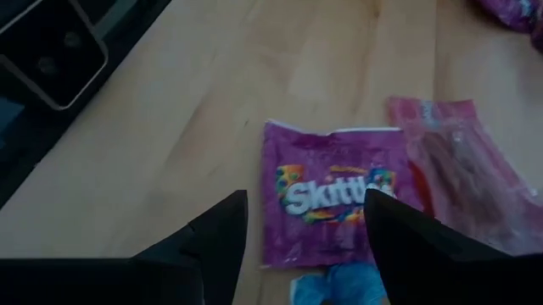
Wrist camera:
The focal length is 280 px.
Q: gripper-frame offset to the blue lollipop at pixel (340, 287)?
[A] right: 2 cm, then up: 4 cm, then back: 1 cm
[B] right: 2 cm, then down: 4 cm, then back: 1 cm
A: B
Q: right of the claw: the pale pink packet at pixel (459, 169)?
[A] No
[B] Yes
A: B
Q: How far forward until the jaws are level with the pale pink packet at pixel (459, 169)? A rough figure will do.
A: 5 cm.
